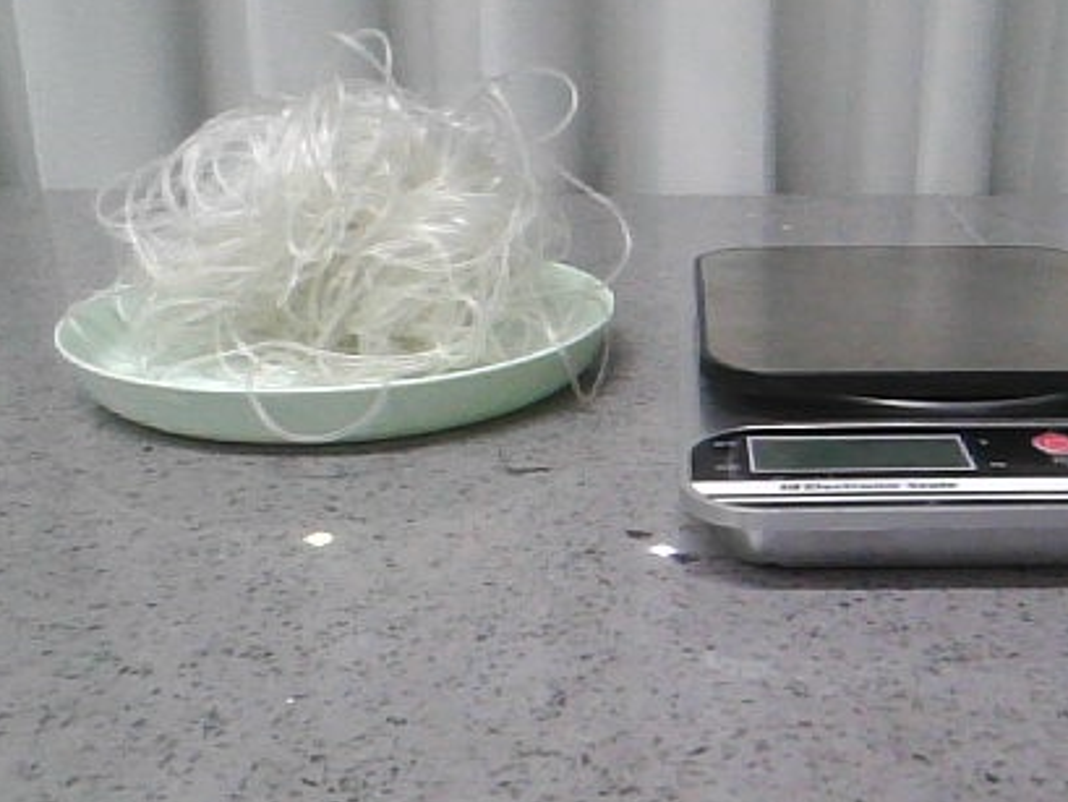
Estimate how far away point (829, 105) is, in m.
0.824
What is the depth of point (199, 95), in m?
0.808
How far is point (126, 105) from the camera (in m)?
0.758
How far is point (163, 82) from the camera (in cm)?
76.7
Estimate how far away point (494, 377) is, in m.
0.386
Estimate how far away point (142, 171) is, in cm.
77.4
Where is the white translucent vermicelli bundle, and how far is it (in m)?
(288, 246), 0.411 m
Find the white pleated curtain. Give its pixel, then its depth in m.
(14, 50), 0.822 m
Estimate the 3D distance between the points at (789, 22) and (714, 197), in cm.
13.0
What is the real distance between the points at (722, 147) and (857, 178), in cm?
11.5
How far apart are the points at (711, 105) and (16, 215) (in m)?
0.475
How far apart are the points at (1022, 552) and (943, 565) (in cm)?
1.8
